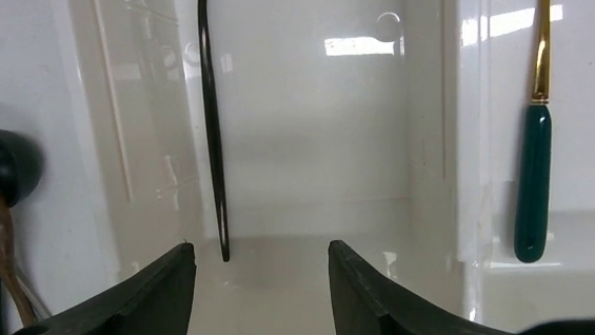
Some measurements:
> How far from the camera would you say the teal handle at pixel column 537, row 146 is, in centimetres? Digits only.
20.5
